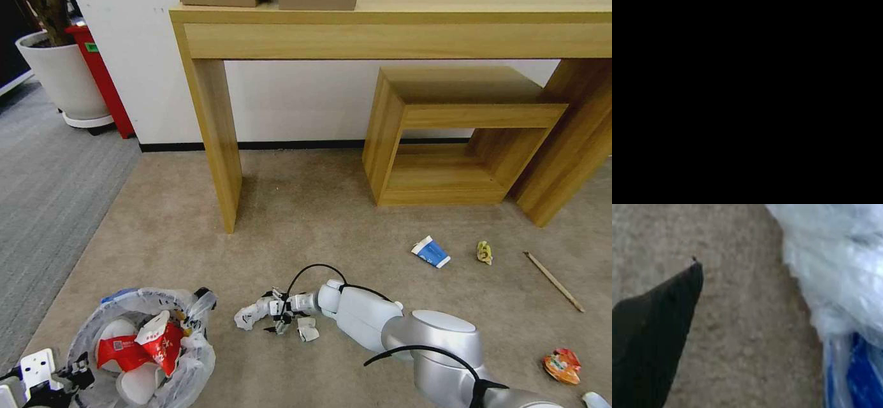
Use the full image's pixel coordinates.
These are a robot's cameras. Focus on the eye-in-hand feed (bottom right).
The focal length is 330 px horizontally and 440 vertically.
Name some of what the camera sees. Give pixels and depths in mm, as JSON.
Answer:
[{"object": "twisted white-and-blue plastic wrapper", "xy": [837, 222], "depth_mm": 113}]

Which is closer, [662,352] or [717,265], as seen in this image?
[662,352]

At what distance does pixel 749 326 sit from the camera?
0.14m

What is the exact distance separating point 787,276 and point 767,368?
1.28 inches

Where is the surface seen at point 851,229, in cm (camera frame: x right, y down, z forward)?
(3.7, -2.1, 11.1)

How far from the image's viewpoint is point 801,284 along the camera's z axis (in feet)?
0.41

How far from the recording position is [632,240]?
0.462 feet

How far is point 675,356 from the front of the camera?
0.347 ft

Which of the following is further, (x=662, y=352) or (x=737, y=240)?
(x=737, y=240)

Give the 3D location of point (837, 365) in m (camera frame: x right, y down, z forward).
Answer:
(0.033, 0.017, 0.117)

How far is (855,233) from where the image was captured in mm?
111

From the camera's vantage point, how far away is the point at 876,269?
108mm

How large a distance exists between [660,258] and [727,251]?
0.090 ft

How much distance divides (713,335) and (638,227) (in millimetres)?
45

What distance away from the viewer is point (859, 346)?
0.12 m

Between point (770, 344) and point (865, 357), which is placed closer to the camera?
point (865, 357)

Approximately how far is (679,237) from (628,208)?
0.02 meters

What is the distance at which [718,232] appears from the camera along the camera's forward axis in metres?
0.15
